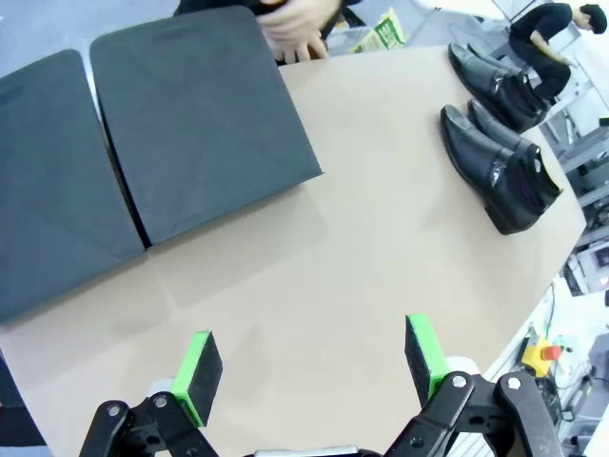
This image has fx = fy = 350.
State how much farther from the camera the surface at column 538, row 175 is than the surface at column 249, row 134.
Options: 18.9 cm | 73.8 cm | 37.3 cm | 146.0 cm
18.9 cm
State how much farther from the camera the surface at column 208, row 72 is than the surface at column 77, row 169.
Options: 6.6 cm | 4.5 cm | 9.6 cm | 14.2 cm
6.6 cm
State how much farther from the camera the surface at column 393, row 333 is than the surface at column 225, row 28.
Options: 8.4 cm | 29.3 cm | 15.7 cm
8.4 cm
Distance between the surface at column 393, row 333 and the surface at column 249, row 134 please
Options: 62.7 cm | 31.4 cm | 15.7 cm
31.4 cm
Work out how far the surface at column 393, row 379 is from the camera's viewpoint.
Options: 25.1 cm | 42.6 cm
42.6 cm
